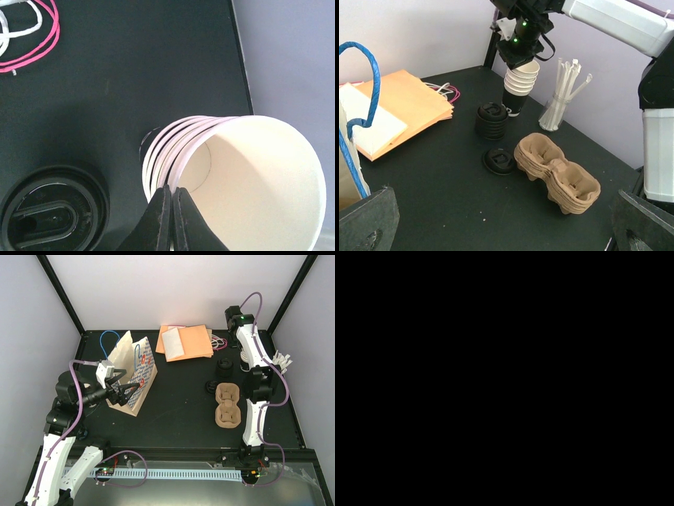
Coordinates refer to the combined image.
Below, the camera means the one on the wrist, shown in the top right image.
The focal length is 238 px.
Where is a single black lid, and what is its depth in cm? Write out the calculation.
Location: (499, 160)
Edge pixels: (488, 151), (509, 172)
Span in the image = √((509 - 488)² + (172 - 151)²) = 30 px
Physical span ≈ 7.5 cm
Distance = focal length · physical span / span in the image = 238 · 7.5 / 30 = 59.5 cm
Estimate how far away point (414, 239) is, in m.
0.411
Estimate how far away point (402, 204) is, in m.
0.451
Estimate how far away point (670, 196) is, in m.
0.445
